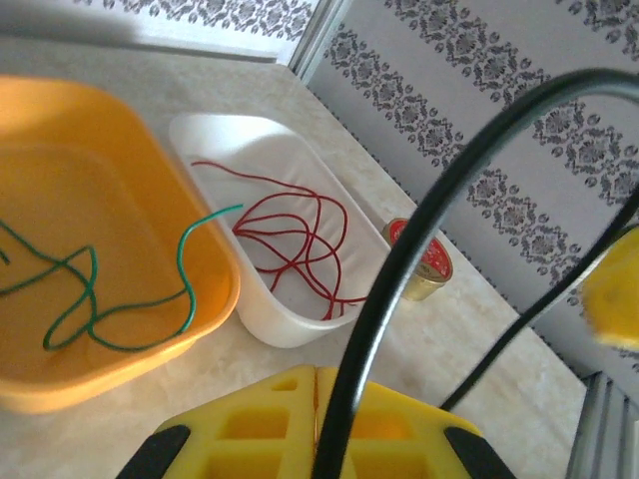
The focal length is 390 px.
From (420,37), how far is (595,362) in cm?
56.6

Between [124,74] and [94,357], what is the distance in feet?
1.176

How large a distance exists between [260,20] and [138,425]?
61.8 centimetres

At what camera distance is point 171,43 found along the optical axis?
565mm

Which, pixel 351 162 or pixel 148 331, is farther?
pixel 351 162

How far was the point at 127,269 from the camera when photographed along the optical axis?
30.4 cm

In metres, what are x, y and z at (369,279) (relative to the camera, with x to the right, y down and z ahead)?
(0.057, 0.037, 0.397)

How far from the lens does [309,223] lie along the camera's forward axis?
442 millimetres

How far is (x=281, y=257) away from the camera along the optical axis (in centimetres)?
39.2

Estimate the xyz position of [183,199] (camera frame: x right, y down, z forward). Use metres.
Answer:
(-0.100, -0.034, 0.303)

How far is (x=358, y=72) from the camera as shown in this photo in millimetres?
707

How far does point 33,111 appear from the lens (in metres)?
0.311

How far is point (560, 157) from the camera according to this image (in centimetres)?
54.3

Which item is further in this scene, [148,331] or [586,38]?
[586,38]

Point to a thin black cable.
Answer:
[384, 284]

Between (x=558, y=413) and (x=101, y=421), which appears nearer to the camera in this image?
(x=101, y=421)

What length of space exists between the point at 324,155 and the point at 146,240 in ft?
1.063

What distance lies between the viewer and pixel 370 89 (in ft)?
2.300
